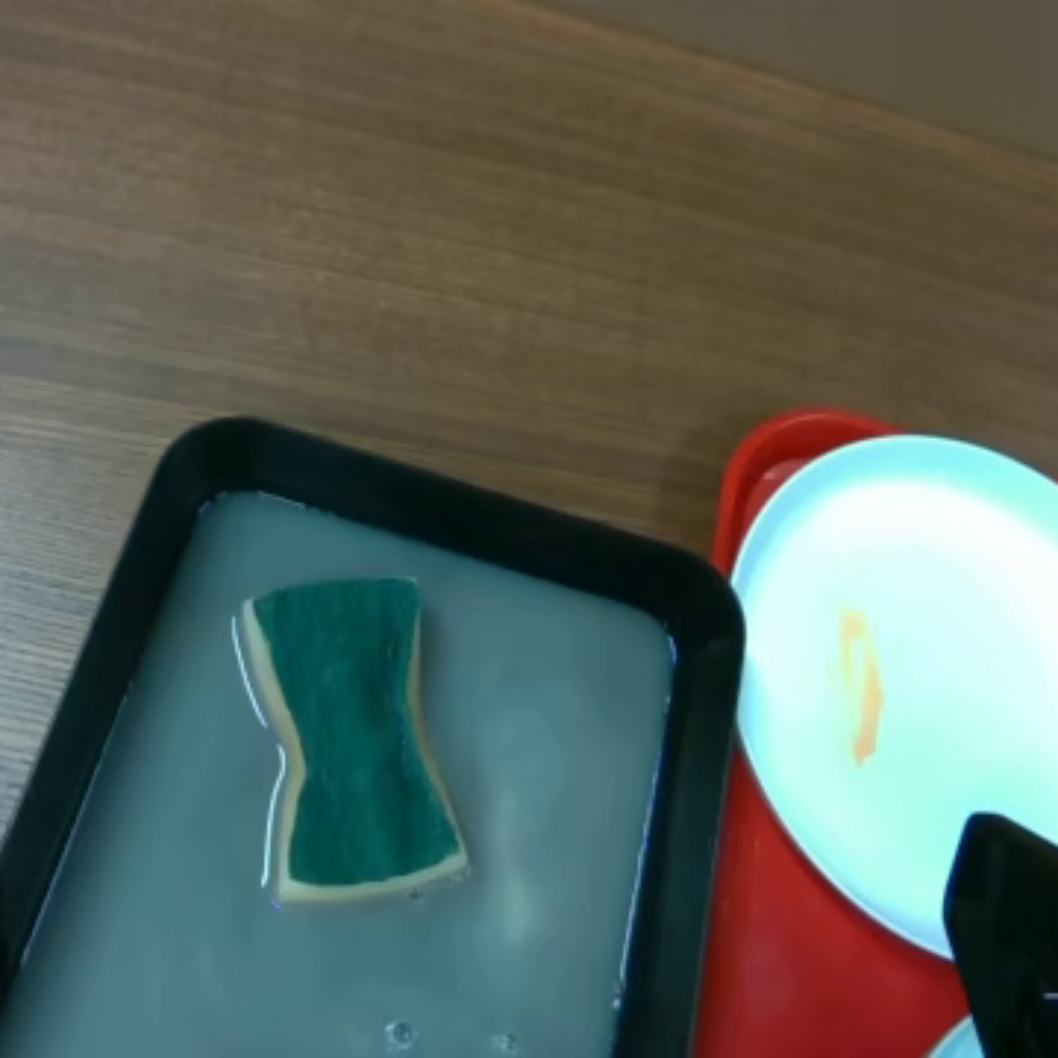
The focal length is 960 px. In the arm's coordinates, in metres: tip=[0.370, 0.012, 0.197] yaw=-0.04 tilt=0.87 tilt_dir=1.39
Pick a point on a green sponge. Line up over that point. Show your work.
Green sponge: pixel (365, 841)
Going straight down, the gripper lands at: (350, 912)
Gap right in the picture ≈ 0.002 m
Gap up in the picture ≈ 0.018 m
Picture right, in the arm's axes = (cos(yaw), sin(yaw)) = (cos(-0.04), sin(-0.04)) = (0.999, -0.040)
Picture up, in the arm's axes = (-sin(yaw), cos(yaw)) = (0.040, 0.999)
Move = gap right · picture right + gap up · picture up = 0.002 · (0.999, -0.040) + 0.018 · (0.040, 0.999) = (0.003, 0.018) m
Goal = tip + move = (0.370, 0.012) + (0.003, 0.018) = (0.373, 0.030) m
Distance to move = √(0.003² + 0.018²) = 0.018 m
Lined up before moving (within 0.02 m)? 0.018 < 0.02, so yes
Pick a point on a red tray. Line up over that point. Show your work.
Red tray: pixel (821, 985)
Going straight down, the gripper lands at: (350, 912)
Gap right in the picture ≈ 0.151 m
Gap up in the picture ≈ -0.020 m
Picture right, in the arm's axes = (cos(yaw), sin(yaw)) = (cos(-0.04), sin(-0.04)) = (0.999, -0.040)
Picture up, in the arm's axes = (-sin(yaw), cos(yaw)) = (0.040, 0.999)
Move = gap right · picture right + gap up · picture up = 0.151 · (0.999, -0.040) + (-0.020) · (0.040, 0.999) = (0.150, -0.026) m
Goal = tip + move = (0.370, 0.012) + (0.150, -0.026) = (0.520, -0.014) m
Distance to move = √(0.150² + (-0.026)²) = 0.152 m
Lined up before moving (within 0.02 m)? 0.152 ≥ 0.02, so no
